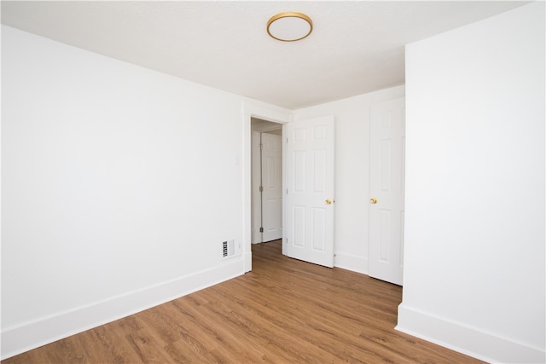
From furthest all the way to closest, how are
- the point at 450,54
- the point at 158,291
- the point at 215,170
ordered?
1. the point at 215,170
2. the point at 158,291
3. the point at 450,54

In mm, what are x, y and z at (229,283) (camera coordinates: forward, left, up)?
(3102, 529, -1222)

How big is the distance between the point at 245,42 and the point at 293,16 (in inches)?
20.2

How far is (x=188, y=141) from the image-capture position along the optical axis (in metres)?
2.87

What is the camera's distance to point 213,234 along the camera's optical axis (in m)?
3.12

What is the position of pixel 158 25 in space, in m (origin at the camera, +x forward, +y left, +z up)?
(1.80, 0.80, 1.10)

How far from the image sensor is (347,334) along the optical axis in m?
2.08

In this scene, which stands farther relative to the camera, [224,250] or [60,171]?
[224,250]

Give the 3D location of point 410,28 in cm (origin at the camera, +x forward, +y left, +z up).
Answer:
(187, -100, 111)

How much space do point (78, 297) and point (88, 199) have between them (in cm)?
81

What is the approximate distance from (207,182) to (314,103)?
1954 mm

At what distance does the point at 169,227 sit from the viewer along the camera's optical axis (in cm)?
272

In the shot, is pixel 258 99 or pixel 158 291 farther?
pixel 258 99

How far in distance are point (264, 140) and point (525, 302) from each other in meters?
4.10

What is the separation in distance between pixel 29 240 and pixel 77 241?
0.29m

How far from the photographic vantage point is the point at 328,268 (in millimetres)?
3617

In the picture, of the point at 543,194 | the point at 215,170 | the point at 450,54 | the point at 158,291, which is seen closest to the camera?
the point at 543,194

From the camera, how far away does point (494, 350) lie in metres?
1.75

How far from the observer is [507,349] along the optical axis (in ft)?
5.59

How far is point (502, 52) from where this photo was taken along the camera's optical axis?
5.63 ft

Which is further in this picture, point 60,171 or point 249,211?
point 249,211

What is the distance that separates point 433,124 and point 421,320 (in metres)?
1.54

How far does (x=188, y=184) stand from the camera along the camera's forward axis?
2871mm
